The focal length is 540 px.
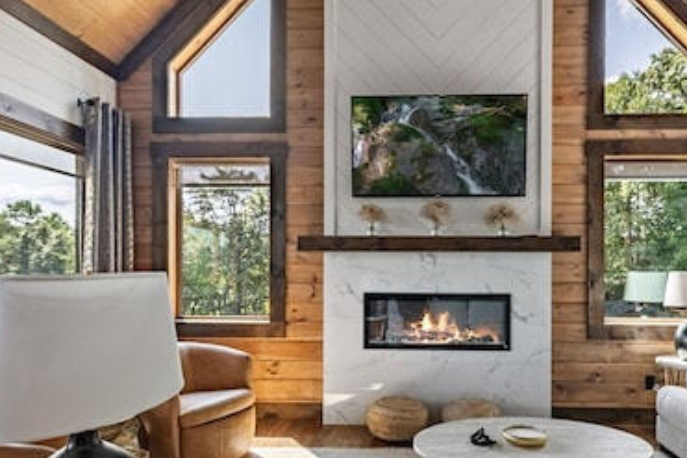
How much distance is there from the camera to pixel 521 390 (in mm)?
4030

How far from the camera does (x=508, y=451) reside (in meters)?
2.22

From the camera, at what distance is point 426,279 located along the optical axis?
4.24m

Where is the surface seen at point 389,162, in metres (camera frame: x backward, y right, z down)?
(-4.32, 0.38, -0.52)

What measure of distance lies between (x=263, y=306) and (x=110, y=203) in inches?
57.2

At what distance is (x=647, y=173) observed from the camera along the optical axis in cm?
437

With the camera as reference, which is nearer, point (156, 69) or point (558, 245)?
point (558, 245)

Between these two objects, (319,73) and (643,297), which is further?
(319,73)

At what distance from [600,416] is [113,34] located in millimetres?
5006

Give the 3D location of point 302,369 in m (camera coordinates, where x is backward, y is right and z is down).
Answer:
(-4.56, -0.33, 1.19)

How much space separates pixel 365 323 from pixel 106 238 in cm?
209

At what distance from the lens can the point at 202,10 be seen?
487 cm

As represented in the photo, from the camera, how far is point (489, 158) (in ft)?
13.9

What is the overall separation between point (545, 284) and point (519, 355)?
59 centimetres

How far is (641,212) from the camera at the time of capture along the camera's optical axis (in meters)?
4.38

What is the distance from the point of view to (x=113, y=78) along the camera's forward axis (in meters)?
4.87

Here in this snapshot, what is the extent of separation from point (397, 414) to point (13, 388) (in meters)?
3.16

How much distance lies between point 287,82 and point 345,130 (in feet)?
2.42

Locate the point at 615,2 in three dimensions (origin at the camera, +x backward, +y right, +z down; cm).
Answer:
(-455, 232, -191)

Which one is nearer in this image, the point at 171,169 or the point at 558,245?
the point at 558,245

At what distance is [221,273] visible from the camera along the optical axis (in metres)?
4.82
